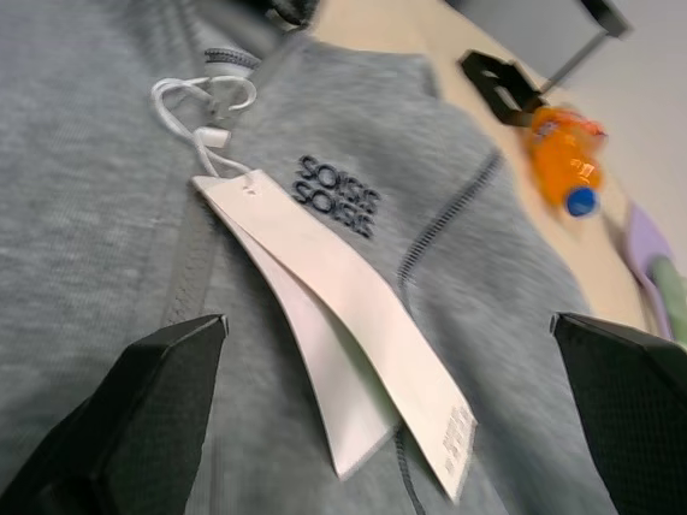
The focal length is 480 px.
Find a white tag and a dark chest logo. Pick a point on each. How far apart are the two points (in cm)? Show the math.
White tag: at (290, 225), depth ≈ 16.8 cm
Dark chest logo: at (323, 187), depth ≈ 20.6 cm
Gap in the image plane ≈ 2.3 cm
Depth gap = 20.6 - 16.8 = 3.8 cm
Distance = sqrt(gap in the image plane^2 + depth gap^2) = sqrt(2.3^2 + 3.8^2) = 4.4 cm
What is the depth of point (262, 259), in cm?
15.1
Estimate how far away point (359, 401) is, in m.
0.156
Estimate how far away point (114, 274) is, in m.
0.130
